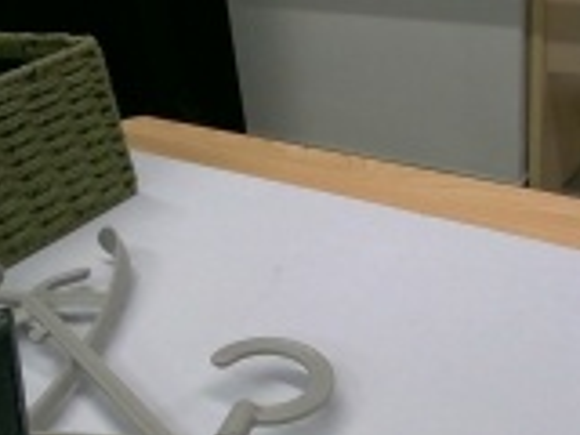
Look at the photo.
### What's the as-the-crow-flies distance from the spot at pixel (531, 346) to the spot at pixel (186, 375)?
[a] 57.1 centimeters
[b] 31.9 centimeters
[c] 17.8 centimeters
c

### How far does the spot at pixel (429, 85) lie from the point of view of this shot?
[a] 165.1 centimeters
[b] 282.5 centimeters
a

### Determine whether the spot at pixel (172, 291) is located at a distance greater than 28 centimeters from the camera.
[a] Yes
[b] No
a

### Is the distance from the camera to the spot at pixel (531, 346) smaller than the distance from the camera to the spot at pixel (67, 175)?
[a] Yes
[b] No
a

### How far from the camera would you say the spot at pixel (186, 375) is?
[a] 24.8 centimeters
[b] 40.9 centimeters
b

